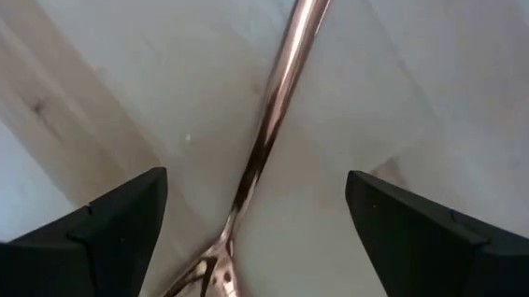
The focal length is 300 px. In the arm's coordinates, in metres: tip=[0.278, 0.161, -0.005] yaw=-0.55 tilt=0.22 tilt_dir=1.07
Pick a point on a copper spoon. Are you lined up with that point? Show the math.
Copper spoon: at (207, 278)
Going straight down, the gripper lands at: (258, 176)
Gap right in the image ≈ -0.019 m
Gap up in the image ≈ -0.045 m
Image right, in the arm's axes = (cos(yaw), sin(yaw)) = (cos(-0.55), sin(-0.55)) = (0.853, -0.523)
Image up, in the arm's axes = (-sin(yaw), cos(yaw)) = (0.523, 0.853)
Move = gap right × image right + gap up × image up = -0.019 × (0.853, -0.523) + (-0.045) × (0.523, 0.853) = (-0.040, -0.028) m
Target = tip + move = (0.278, 0.161) + (-0.040, -0.028) = (0.238, 0.133) m
Distance to move = √((-0.040)² + (-0.028)²) = 0.049 m
Lined up (within 0.02 m)? 0.049 ≥ 0.02, so no
